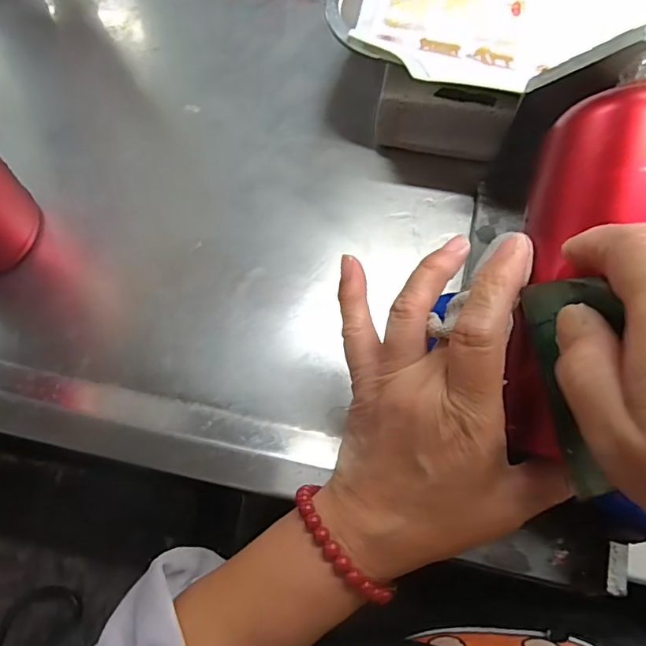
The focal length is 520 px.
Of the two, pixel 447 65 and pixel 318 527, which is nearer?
pixel 318 527

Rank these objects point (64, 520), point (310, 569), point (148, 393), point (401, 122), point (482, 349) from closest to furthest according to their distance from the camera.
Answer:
point (482, 349), point (310, 569), point (148, 393), point (401, 122), point (64, 520)

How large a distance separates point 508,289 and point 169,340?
224mm

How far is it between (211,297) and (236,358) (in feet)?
0.152

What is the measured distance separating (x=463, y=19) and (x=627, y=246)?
0.254m

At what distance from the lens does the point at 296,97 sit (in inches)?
15.81

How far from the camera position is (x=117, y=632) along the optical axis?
24.3cm

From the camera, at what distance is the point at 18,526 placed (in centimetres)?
46.0

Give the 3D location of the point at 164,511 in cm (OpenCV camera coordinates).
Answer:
(-15.2, 18.1, 47.2)

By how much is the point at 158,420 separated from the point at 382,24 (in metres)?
0.294

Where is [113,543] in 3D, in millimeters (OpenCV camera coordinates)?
(-196, 208, 458)

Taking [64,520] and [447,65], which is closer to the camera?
[447,65]

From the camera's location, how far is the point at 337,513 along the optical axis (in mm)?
233

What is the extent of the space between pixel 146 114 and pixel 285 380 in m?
0.234

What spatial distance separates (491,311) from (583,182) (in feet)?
0.289

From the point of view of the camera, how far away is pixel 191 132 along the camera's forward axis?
1.282ft

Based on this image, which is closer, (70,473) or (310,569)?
(310,569)

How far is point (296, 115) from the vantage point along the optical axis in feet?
1.297

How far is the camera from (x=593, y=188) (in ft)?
0.788

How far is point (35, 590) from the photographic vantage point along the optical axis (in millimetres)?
446

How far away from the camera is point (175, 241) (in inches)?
14.27

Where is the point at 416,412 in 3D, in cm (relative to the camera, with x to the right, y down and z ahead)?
(3.9, 3.9, 21.2)

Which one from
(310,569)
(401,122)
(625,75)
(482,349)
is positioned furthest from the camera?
(401,122)
